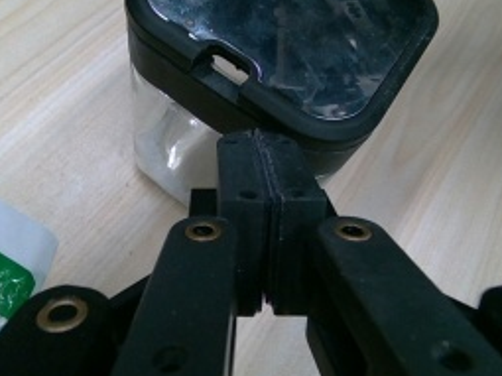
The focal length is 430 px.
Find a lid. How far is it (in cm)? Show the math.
Position in the image: (290, 4)
Edge pixels: (140, 37), (430, 37)
Size in pixels = 430 - 140 = 290 px
True size: about 7.8 cm
Distance = focal length * true size / size in pixels = 430 * 7.8 / 290 = 11.6 cm
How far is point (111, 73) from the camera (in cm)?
20.0
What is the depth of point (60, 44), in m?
0.20
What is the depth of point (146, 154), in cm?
15.0
